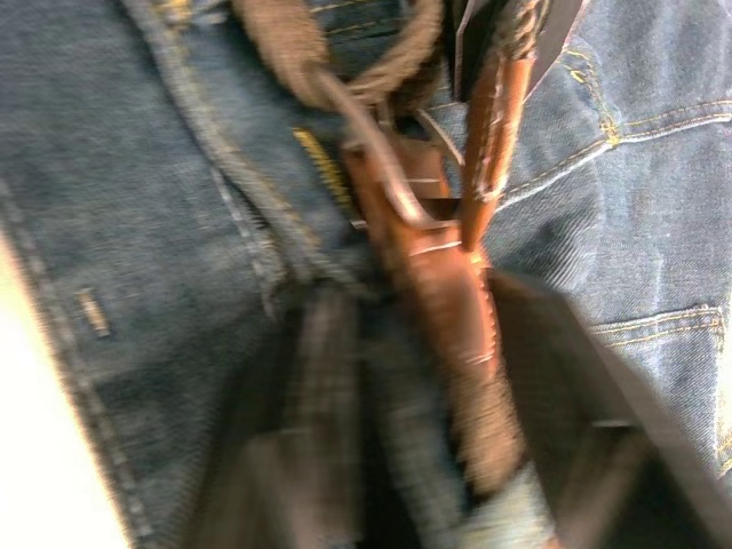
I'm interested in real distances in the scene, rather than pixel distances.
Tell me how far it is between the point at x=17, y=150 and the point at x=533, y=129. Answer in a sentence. It's about 136mm.
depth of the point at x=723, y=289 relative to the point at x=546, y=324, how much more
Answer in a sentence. The point at x=723, y=289 is farther by 148mm.
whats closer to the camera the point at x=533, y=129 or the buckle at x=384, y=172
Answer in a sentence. It's the buckle at x=384, y=172.
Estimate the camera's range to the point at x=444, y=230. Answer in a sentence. The depth is 94mm.
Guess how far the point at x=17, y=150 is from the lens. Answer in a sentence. I'd estimate 75mm.
